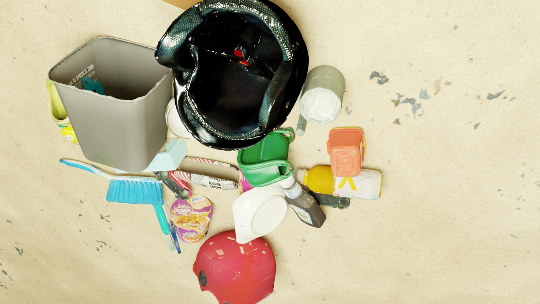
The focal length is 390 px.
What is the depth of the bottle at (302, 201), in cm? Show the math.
Edges: (284, 179), (320, 227)
True span ~ 13.9 cm
Span in pixels = sqrt((320 - 284)**2 + (227 - 179)**2) = 60 px
Depth = focal length * true span / span in pixels = 390 * 13.9 / 60 = 90.3 cm
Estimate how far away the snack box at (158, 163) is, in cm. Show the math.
Edges: (118, 173), (181, 138)
True span ~ 17.7 cm
Span in pixels = sqrt((181 - 118)**2 + (173 - 138)**2) = 72 px
Depth = focal length * true span / span in pixels = 390 * 17.7 / 72 = 95.9 cm
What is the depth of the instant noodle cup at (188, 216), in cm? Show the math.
Edges: (192, 194), (192, 243)
True span ~ 13.3 cm
Span in pixels = 243 - 194 = 49 px
Depth = focal length * true span / span in pixels = 390 * 13.3 / 49 = 105.9 cm
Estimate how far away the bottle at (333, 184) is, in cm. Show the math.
Edges: (296, 178), (381, 185)
True span ~ 19.3 cm
Span in pixels = sqrt((381 - 296)**2 + (185 - 178)**2) = 85 px
Depth = focal length * true span / span in pixels = 390 * 19.3 / 85 = 88.6 cm
